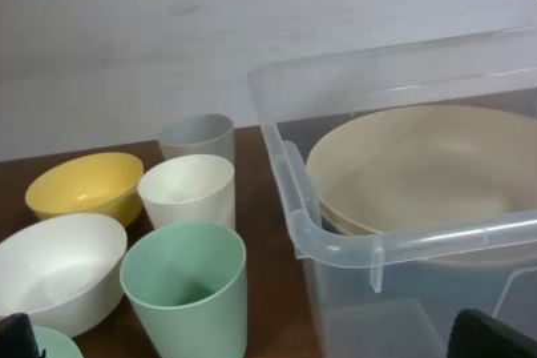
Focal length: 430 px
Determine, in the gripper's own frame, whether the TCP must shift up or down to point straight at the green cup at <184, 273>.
Down.

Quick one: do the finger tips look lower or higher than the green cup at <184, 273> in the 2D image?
Lower.

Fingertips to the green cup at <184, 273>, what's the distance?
0.208 m.

